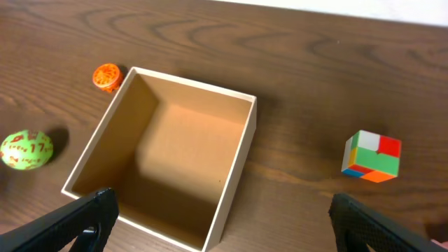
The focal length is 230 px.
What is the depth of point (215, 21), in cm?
46.8
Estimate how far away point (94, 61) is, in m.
0.472
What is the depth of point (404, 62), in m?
0.375
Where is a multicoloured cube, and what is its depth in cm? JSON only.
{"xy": [371, 155], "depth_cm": 28.1}
